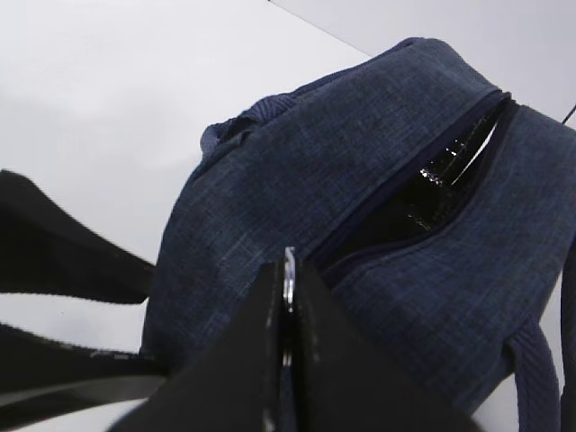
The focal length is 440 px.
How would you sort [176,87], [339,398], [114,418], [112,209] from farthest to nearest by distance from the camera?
[176,87]
[112,209]
[114,418]
[339,398]

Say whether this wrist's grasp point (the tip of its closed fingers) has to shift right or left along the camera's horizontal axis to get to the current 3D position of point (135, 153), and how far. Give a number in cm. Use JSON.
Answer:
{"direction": "left", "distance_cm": 14.8}

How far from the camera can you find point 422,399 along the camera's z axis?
0.204 feet

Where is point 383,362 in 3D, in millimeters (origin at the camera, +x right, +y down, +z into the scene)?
(16, 27, 74)

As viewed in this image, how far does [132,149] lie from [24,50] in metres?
0.205

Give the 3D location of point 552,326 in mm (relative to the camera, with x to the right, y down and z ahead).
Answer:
(207, 100, 351)

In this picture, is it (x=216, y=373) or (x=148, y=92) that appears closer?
(x=216, y=373)

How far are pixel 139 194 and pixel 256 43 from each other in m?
0.270

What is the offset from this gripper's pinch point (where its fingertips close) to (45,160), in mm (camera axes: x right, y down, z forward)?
(-224, -61, 290)

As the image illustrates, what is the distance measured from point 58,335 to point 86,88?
0.275m

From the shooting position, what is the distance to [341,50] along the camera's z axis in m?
0.568

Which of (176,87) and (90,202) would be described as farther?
(176,87)

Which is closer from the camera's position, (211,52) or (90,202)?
(90,202)

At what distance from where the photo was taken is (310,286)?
10.1 cm

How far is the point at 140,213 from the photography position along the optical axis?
0.386 m

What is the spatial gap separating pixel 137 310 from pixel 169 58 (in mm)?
317

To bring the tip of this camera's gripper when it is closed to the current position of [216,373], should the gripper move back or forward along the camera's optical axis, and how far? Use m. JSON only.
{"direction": "back", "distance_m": 0.051}

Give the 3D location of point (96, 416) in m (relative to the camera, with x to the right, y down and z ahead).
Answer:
(-0.125, 0.140, 0.288)

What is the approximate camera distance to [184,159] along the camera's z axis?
0.429 m

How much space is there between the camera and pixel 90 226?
0.374m

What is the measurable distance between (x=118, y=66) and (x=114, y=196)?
19.2cm

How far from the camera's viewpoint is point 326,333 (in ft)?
0.270

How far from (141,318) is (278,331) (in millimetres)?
271

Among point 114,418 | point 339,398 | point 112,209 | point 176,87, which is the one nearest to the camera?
point 339,398

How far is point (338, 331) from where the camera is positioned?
0.083 metres

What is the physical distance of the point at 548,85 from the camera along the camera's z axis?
45.1 centimetres

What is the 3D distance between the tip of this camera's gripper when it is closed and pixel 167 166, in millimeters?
327
